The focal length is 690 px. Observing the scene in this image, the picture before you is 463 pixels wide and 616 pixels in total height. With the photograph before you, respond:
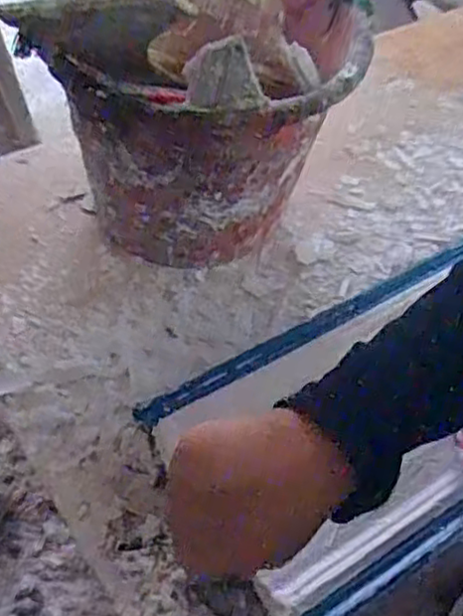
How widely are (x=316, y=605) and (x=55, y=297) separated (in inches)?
14.23

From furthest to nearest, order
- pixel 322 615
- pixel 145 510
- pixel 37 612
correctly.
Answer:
pixel 37 612 → pixel 145 510 → pixel 322 615

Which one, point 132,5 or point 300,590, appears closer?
point 300,590

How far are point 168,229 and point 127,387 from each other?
153 mm

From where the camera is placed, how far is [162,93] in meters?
0.52

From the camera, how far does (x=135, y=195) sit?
0.60 metres

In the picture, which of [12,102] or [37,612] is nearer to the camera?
[12,102]

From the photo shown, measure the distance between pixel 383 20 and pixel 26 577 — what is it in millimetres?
1545

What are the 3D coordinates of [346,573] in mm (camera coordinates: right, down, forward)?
(74, 171, 437)

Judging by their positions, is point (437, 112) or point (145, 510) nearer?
point (145, 510)

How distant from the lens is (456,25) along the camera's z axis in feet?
3.35

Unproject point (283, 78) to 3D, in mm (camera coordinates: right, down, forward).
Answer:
(46, -205, 644)

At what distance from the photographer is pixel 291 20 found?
68.0 cm

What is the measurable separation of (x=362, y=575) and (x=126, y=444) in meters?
0.19

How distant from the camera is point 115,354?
0.60 metres

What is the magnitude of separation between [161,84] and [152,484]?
0.30 metres

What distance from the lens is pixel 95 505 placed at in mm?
506

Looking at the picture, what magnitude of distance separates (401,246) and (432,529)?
1.127 feet

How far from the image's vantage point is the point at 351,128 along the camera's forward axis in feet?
2.81

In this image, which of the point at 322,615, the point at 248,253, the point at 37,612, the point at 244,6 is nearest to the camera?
the point at 322,615

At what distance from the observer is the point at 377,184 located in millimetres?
796

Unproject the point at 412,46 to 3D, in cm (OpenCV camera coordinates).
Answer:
(24.9, -35.9, 99.7)

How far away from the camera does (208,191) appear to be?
580 millimetres
